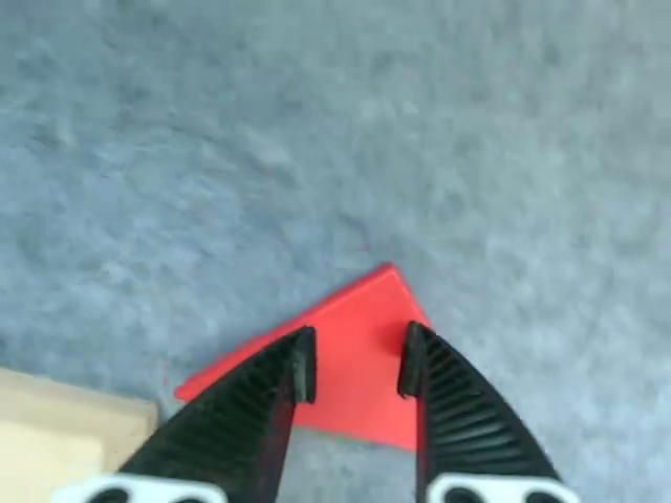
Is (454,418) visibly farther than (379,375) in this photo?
No

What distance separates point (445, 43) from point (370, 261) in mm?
58

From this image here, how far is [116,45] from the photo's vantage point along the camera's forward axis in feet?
0.386

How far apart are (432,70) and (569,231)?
56 millimetres

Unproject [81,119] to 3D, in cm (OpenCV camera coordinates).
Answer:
(-6.8, -3.4, 12.1)

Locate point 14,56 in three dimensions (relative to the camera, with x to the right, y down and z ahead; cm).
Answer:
(-8.4, -4.9, 11.8)

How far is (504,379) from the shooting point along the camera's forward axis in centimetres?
13.5

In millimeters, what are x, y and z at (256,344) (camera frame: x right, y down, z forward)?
(-26, 26, 132)

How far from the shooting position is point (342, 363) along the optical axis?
5.03 inches

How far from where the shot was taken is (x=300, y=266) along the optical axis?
0.128 m

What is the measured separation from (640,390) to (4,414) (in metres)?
0.177

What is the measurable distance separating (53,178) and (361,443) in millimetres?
111

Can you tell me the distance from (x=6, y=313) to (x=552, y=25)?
0.163m

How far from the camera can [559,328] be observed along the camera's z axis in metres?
0.132

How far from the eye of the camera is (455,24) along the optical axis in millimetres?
118

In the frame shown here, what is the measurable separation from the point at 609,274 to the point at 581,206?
21mm

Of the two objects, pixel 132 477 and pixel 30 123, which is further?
pixel 30 123

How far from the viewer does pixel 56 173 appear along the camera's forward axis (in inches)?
4.85

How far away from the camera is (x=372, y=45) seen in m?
0.118

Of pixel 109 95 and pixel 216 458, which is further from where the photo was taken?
pixel 109 95

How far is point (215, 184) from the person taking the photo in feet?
0.407
